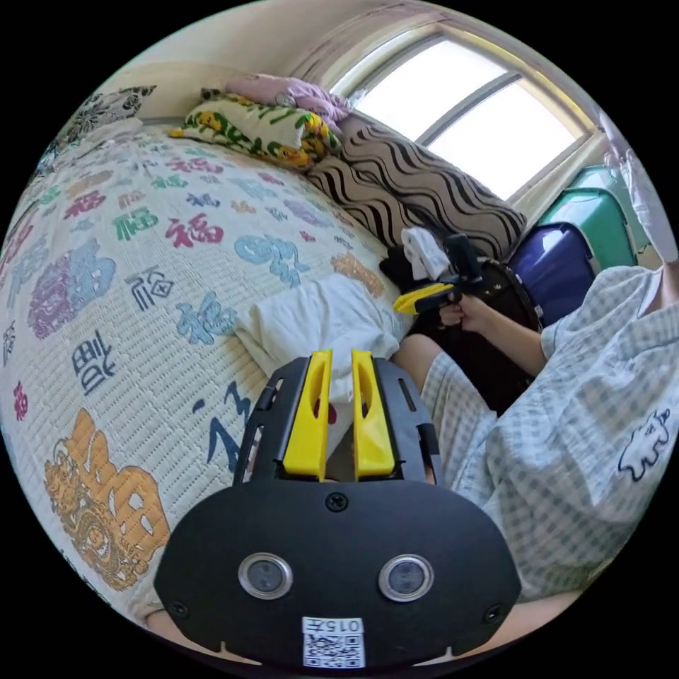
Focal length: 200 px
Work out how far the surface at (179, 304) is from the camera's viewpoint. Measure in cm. 17.2
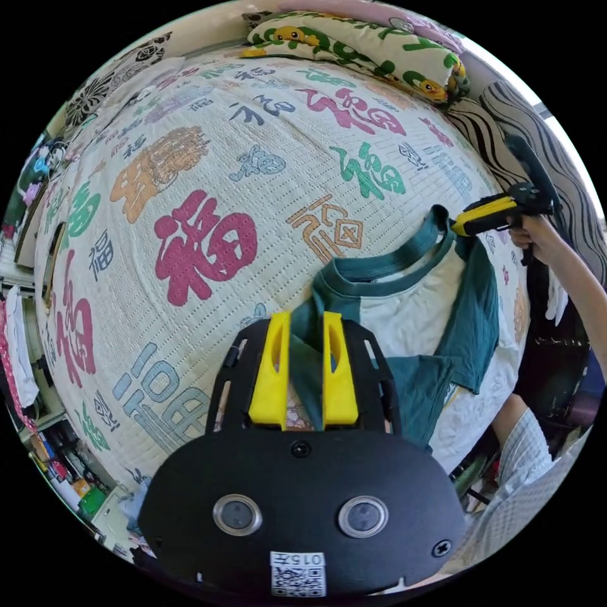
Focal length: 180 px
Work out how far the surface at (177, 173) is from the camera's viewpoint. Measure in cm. 12.6
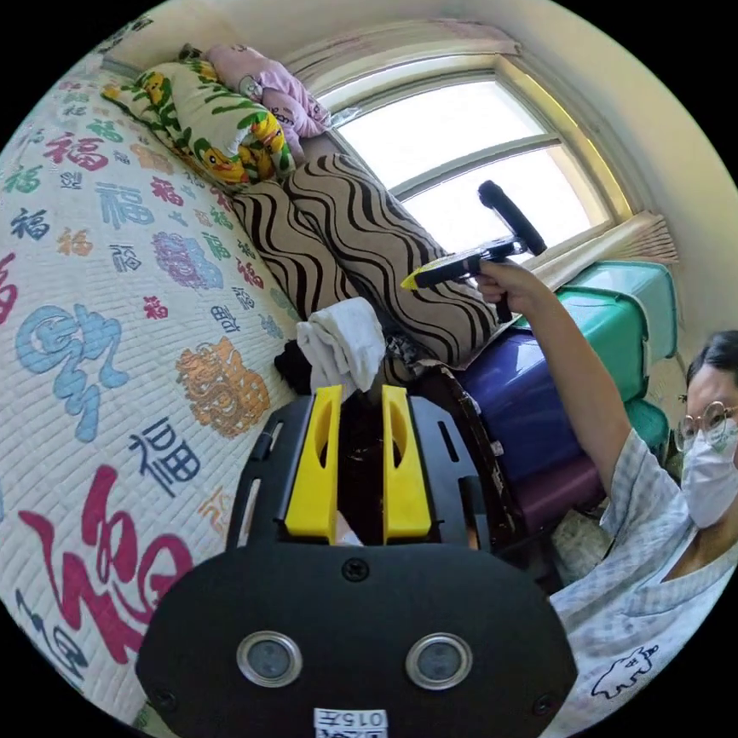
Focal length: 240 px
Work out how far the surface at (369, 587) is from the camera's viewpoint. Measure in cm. 3.9
